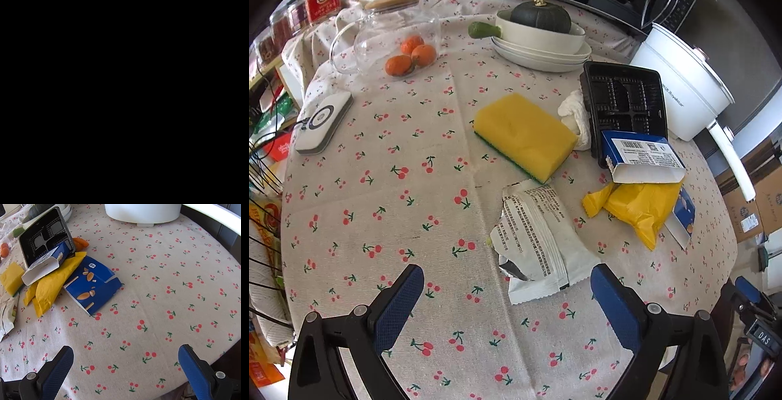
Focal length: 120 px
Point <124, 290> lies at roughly 21.0 centimetres from the camera.
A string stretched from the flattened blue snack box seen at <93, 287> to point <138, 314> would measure 7.3 centimetres.
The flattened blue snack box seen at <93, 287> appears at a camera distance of 19.0 centimetres.
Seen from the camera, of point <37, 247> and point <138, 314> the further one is point <37, 247>.
